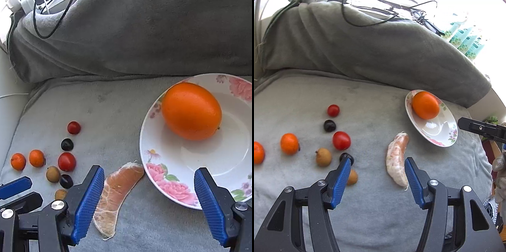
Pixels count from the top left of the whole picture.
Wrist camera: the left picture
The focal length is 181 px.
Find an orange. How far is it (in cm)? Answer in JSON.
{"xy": [191, 115], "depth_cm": 19.4}
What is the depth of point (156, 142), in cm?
23.5
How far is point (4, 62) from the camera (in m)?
0.375
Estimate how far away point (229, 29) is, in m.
0.192
